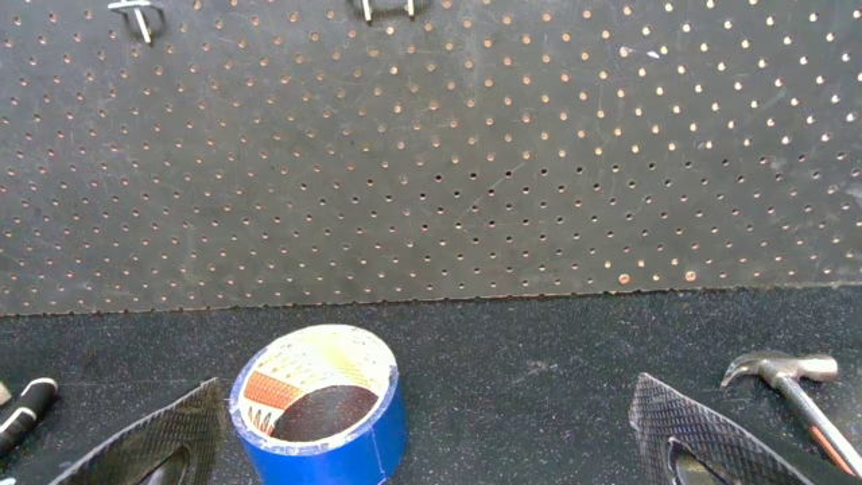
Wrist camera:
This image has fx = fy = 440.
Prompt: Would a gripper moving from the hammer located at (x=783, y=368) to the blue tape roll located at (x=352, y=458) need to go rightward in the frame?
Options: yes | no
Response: no

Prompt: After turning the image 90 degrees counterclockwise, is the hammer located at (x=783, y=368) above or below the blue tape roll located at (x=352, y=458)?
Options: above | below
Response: above

